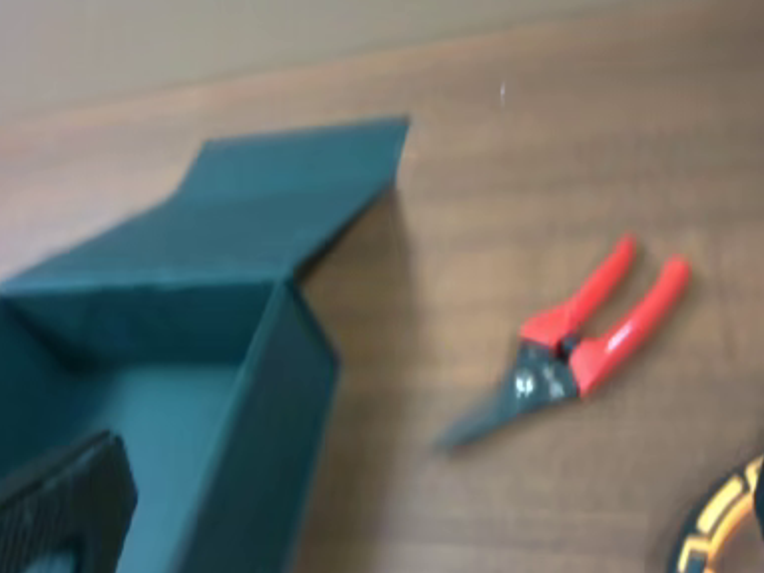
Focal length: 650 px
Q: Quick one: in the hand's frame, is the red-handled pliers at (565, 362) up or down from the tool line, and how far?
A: 13.2 centimetres down.
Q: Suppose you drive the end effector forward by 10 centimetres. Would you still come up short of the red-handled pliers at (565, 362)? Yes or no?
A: Yes.
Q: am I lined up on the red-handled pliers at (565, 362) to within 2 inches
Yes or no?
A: No.
